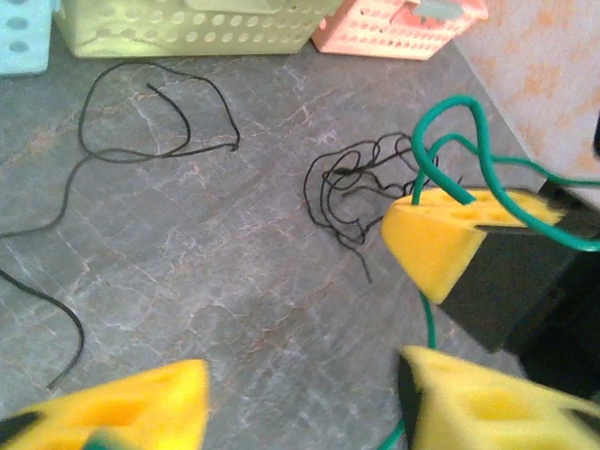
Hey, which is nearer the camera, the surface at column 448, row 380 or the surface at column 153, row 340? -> the surface at column 448, row 380
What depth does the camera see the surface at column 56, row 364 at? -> 16.7 cm
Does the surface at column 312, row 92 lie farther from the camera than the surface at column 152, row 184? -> yes
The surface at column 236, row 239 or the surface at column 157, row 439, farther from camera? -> the surface at column 236, row 239
